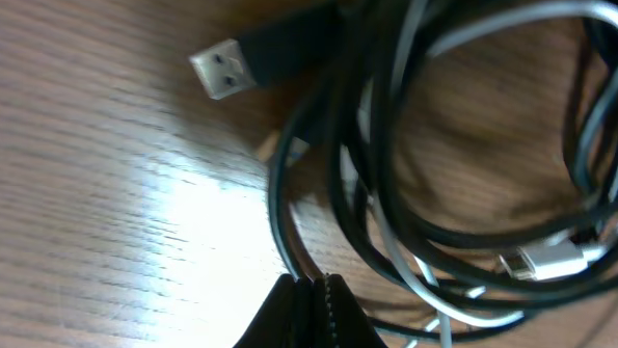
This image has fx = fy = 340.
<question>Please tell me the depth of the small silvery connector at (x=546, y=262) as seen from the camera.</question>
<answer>10.3 cm</answer>
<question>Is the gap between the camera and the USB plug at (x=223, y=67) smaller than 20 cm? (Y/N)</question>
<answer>Y</answer>
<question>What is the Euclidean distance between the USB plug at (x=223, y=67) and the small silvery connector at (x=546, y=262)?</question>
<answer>11.3 cm</answer>
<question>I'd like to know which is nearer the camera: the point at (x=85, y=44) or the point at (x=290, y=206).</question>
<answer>the point at (x=85, y=44)</answer>
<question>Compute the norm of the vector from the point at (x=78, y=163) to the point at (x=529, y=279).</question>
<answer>14.1 cm</answer>
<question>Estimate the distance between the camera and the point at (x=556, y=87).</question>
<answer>10.3 cm</answer>
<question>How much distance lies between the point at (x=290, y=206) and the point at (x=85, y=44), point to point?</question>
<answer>7.2 cm</answer>
